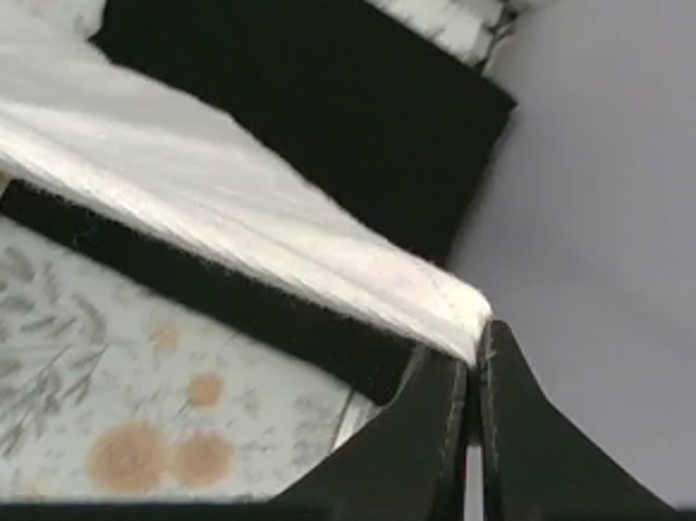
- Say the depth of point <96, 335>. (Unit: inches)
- 21.1 inches
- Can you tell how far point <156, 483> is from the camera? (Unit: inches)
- 21.4 inches
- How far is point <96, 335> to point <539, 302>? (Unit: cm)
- 24.5 centimetres
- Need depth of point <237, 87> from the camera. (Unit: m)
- 0.569 metres
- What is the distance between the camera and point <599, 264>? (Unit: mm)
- 500 millimetres
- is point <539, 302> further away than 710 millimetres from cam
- no
